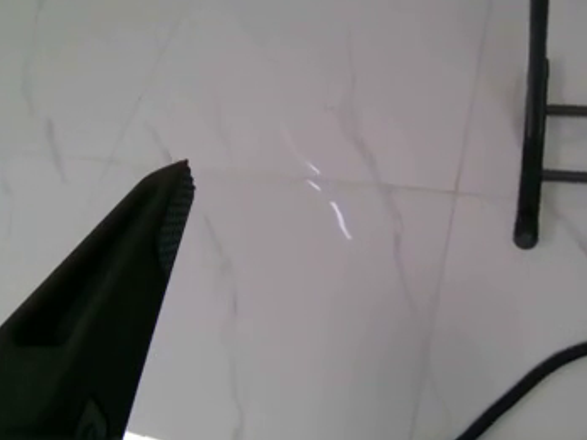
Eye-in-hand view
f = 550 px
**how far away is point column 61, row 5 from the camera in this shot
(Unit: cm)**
About 146.9 cm.

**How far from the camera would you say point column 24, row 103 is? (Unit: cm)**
About 135.6 cm.

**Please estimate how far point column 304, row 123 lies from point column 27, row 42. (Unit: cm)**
About 82.4 cm.

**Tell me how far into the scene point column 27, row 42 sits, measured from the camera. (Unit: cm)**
About 144.9 cm.

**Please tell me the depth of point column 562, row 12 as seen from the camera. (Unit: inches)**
About 40.4 in.

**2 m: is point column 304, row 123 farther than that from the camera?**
No.

